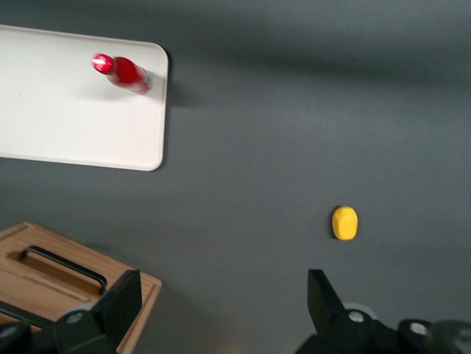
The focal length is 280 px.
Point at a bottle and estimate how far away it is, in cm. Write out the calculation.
Location: (121, 71)
Edge pixels: (114, 84), (129, 60)
Apparent size = sqrt((129 - 114)**2 + (84 - 60)**2) = 28 px
Real size ~ 4.7 cm
Distance = focal length * real size / apparent size = 280 * 4.7 / 28 = 47.0 cm
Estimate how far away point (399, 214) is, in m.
0.674
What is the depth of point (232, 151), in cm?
63.2
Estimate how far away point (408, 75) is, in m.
0.617
